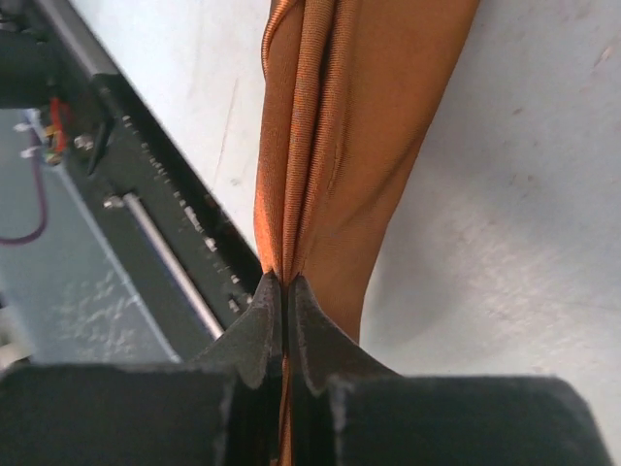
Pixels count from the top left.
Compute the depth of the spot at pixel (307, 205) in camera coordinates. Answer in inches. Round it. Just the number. 5
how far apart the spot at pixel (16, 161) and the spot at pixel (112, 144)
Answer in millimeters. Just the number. 229
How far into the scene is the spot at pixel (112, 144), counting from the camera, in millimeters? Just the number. 336
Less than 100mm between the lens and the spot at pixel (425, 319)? No.
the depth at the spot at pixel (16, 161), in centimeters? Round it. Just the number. 47
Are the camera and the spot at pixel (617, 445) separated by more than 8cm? Yes.
